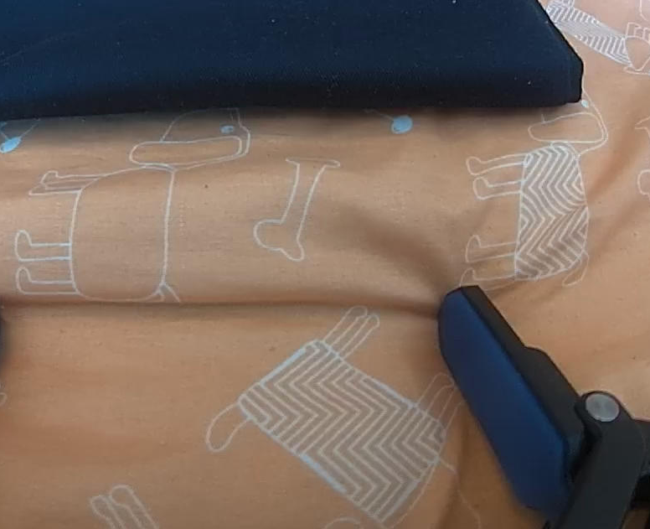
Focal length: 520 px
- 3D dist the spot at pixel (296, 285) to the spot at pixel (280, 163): 2.9 centimetres.
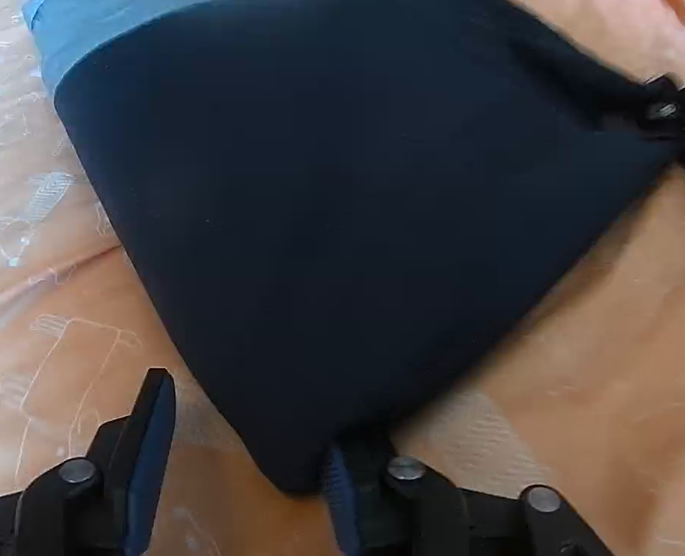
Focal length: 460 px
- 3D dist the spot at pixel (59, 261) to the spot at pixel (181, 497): 10.2 centimetres.
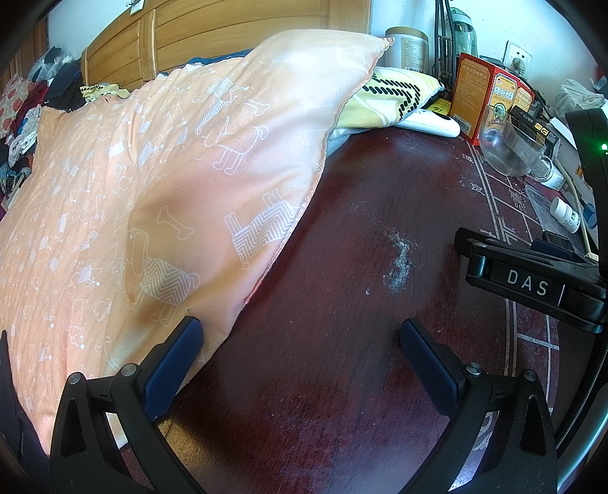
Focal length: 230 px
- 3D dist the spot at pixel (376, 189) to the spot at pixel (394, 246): 4.7 centimetres.
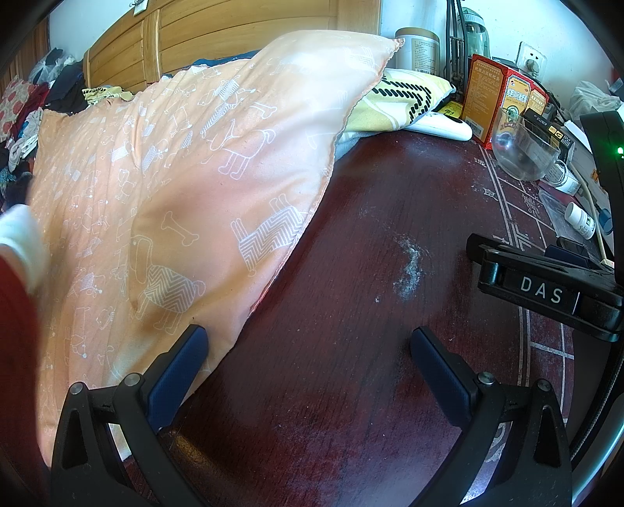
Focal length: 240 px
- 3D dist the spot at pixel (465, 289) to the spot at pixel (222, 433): 13.5 centimetres.
